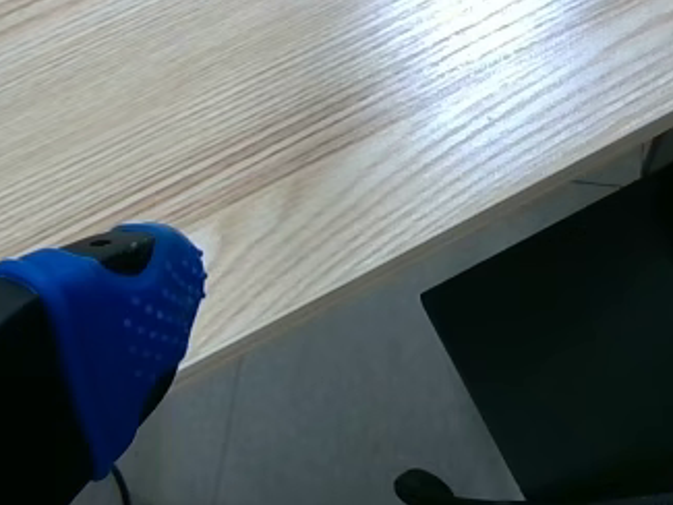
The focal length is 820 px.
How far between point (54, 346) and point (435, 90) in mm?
176

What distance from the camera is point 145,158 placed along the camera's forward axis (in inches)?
9.97

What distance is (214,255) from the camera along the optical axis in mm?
241

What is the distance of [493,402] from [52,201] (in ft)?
0.904

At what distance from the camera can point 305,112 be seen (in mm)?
249

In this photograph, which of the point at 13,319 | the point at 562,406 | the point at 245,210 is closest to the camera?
the point at 13,319

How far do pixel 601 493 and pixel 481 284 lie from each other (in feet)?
0.429

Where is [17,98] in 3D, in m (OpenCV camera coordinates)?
(-0.097, -0.048, 0.266)

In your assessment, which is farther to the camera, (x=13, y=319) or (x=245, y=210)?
(x=245, y=210)

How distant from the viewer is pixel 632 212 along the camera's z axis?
0.452 m

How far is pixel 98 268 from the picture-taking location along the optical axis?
0.093m

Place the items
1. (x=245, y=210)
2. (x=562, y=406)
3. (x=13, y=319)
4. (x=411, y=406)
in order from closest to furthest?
(x=13, y=319)
(x=245, y=210)
(x=562, y=406)
(x=411, y=406)

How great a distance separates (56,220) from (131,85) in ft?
0.153

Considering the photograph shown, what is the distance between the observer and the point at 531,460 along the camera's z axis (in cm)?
43.5

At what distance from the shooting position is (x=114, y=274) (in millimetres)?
97

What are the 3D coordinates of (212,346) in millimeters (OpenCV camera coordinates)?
(-33, 26, 234)

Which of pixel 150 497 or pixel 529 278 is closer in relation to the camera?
pixel 529 278

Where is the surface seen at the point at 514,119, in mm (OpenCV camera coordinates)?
(53, -40, 237)

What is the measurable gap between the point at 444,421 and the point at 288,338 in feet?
0.655

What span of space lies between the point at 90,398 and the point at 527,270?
1.269 ft

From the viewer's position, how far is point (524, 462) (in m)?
0.436

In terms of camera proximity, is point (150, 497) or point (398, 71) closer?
point (398, 71)

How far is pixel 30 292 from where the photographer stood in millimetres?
87
